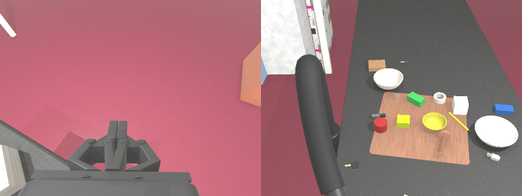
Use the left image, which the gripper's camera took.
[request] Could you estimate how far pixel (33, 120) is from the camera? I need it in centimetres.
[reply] Depth: 104.7 centimetres.
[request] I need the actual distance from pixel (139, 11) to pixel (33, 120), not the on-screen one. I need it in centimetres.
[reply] Roughly 186.7 centimetres in a straight line.
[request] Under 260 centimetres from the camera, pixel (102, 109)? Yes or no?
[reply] Yes.
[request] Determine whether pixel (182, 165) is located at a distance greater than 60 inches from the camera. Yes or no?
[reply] No.
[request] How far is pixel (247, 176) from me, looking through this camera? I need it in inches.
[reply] It's roughly 33.4 inches from the lens.
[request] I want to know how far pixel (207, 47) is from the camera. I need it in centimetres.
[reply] Its depth is about 150.4 centimetres.
